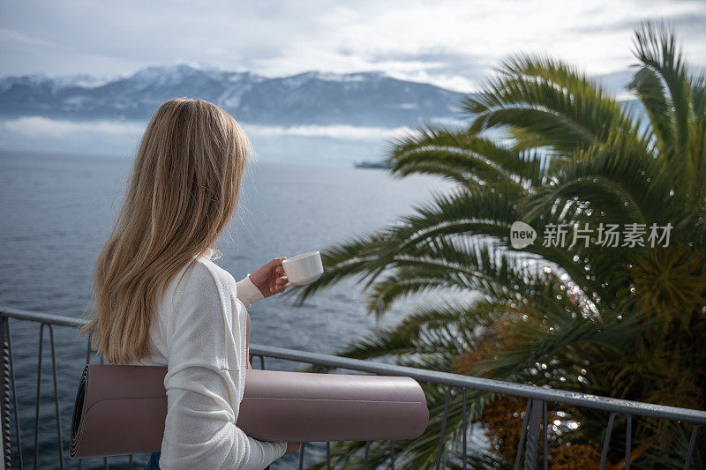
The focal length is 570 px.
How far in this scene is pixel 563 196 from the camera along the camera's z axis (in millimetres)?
4059

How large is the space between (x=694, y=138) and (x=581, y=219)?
131 cm

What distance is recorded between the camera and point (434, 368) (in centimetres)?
569

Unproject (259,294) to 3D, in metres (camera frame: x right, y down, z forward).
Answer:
(-0.27, 0.17, 1.64)

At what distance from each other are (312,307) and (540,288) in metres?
25.7

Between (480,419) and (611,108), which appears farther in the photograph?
(480,419)

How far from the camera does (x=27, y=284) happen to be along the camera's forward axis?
87.1 feet

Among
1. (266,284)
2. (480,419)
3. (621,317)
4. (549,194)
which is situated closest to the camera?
(266,284)

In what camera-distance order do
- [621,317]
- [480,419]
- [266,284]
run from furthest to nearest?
[480,419] > [621,317] > [266,284]

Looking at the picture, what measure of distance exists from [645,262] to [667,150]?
141 centimetres

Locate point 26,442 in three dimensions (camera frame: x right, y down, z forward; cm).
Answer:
(-621, 395, 1084)

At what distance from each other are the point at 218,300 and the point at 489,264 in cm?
447

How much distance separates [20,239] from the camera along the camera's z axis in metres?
36.7

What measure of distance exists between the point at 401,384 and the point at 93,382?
2.22 feet

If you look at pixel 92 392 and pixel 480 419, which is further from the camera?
pixel 480 419

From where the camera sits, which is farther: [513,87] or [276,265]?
[513,87]

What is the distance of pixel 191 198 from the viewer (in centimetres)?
112

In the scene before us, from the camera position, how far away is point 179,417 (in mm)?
1007

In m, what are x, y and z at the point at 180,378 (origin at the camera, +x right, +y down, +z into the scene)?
(-0.31, 0.25, 1.01)

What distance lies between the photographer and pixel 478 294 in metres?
7.37

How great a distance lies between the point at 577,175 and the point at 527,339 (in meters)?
1.69

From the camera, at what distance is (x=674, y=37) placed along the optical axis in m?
5.29

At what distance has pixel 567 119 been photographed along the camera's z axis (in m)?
5.29
